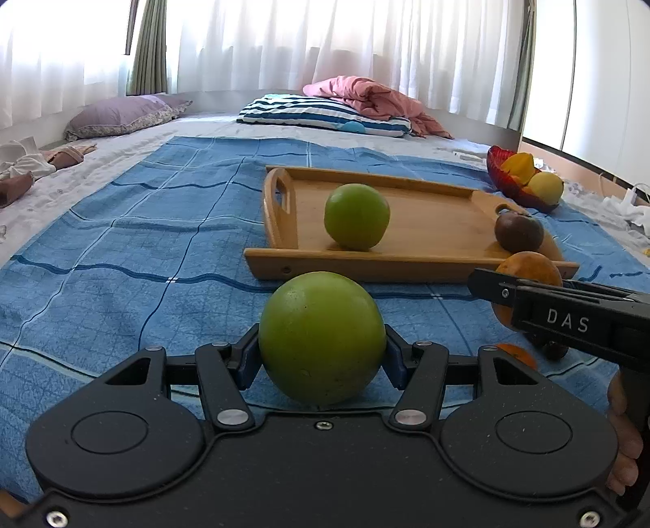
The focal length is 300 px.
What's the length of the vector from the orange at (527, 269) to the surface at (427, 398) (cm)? 14.6
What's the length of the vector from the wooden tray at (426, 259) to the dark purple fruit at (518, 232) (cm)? 15.4
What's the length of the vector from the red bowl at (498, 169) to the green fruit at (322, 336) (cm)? 64.9
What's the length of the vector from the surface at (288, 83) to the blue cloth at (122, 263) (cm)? 158.6
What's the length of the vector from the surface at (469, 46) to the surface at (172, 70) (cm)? 178.1
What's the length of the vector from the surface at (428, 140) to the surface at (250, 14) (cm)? 119.3
